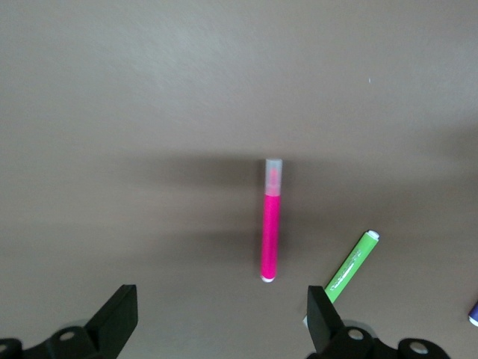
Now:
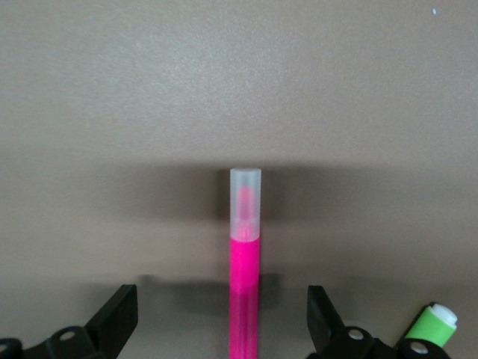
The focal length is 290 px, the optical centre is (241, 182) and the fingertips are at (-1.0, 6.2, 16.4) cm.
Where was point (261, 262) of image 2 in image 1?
[280, 208]
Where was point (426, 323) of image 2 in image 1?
[363, 241]
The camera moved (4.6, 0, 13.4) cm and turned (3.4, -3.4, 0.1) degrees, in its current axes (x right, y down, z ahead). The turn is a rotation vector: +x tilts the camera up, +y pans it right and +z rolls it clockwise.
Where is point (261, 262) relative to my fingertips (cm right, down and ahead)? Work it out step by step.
Match in image 1: (280, 208)
Lens distortion: small
Without the rotation = (280, 208) rotated by (-3.4, 3.4, -0.1) degrees = (298, 226)
Shift in x = 298 - 261 = 37 px
Pixels from centre = 298 - 241 = 57 px
Depth = (focal length · move right - pixels from centre · move ahead) / shift = (290 · 4.6 - 57 · 13.4) / 37 = (1334 - 763.8) / 37 = 570.2 / 37 = 15.4 cm
Right of the camera = (x - centre x) · depth / focal length = (261 - 241) · 15.4 / 290 = 1.1 cm
Down from the camera = (y - centre y) · depth / focal length = (262 - 182) · 15.4 / 290 = 4.2 cm
From the fingertips = (right, down, depth) - fingertips = (1.1, 4.2, 15.4) - (-1.0, 6.2, 16.4) = (2.1, -2.0, -1.0) cm
Would closing now pinch that exact spot? no
